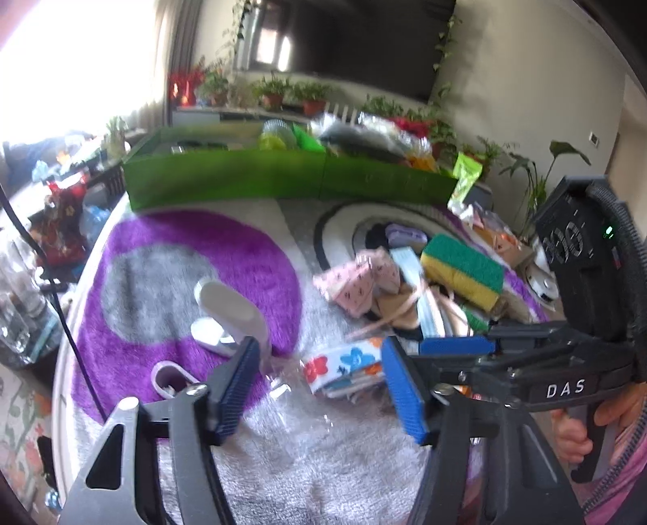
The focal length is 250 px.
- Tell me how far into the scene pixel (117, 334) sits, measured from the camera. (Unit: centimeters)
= 13.8
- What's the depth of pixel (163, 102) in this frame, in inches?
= 62.5
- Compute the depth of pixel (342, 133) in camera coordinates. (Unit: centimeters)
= 30.5
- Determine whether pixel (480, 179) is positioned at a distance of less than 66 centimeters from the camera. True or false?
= false
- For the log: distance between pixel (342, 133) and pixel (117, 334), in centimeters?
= 34.6
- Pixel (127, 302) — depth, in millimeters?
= 159
